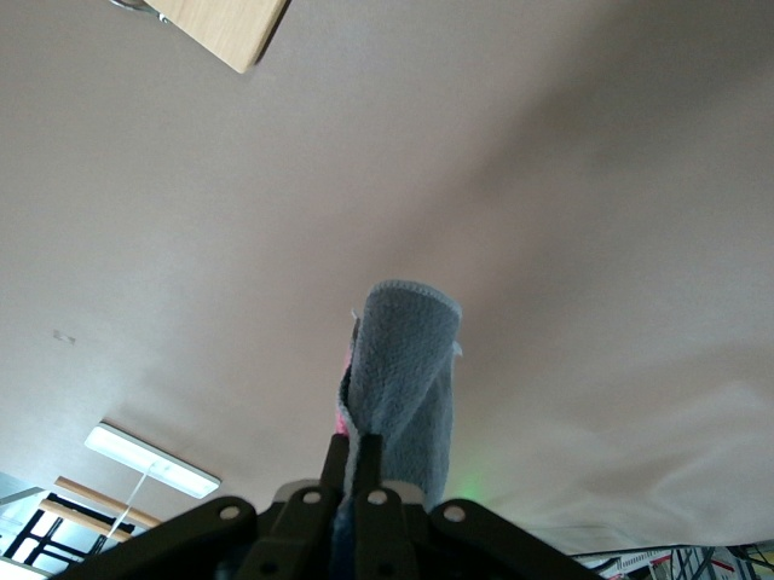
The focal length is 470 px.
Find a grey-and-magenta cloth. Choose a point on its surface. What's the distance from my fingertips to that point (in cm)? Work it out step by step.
Where the fingertips would meet: at (359, 462), depth: about 16.4 cm
Grey-and-magenta cloth: at (396, 393), depth: about 15.5 cm
Ahead = object depth - fingertip depth = 15.5 - 16.4 = -0.9 cm
Right of the fingertips: about 1.3 cm
Down from the fingertips: about -2.6 cm
Total distance = sqrt(ahead^2 + right^2 + down^2) = sqrt((-0.9)^2 + 1.3^2 + (-2.6)^2) = 3.0 cm
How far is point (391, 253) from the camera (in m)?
0.44
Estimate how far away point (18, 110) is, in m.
0.41
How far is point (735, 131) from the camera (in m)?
0.32
